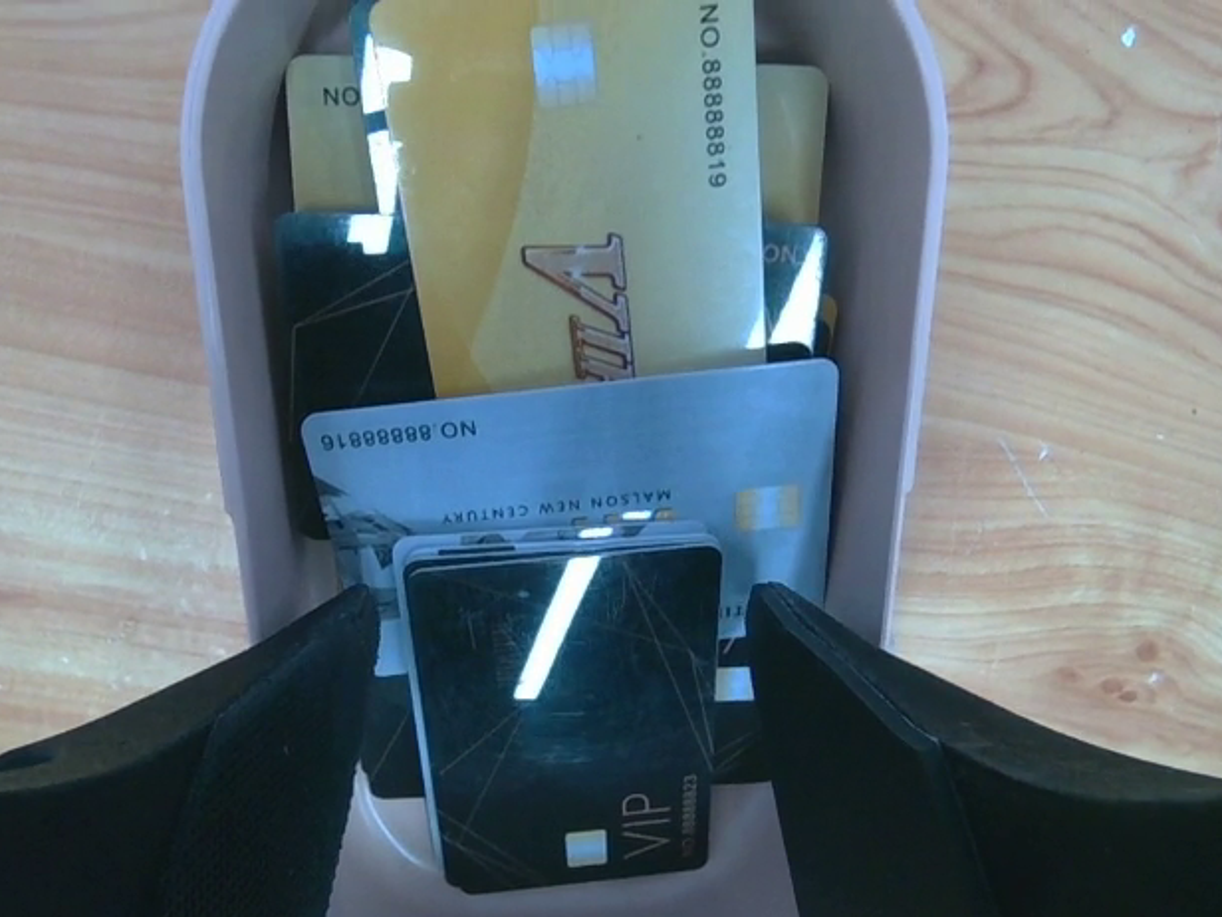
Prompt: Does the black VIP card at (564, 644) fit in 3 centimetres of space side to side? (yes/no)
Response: no

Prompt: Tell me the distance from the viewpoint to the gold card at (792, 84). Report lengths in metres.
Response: Roughly 0.134 metres.

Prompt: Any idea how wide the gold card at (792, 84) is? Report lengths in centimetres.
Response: 1.1 centimetres

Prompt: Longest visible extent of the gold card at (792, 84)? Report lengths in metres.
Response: About 0.024 metres.

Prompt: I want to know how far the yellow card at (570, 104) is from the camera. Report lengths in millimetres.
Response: It's roughly 124 millimetres from the lens.

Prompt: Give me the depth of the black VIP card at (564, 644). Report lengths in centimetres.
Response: Looks like 15.2 centimetres.

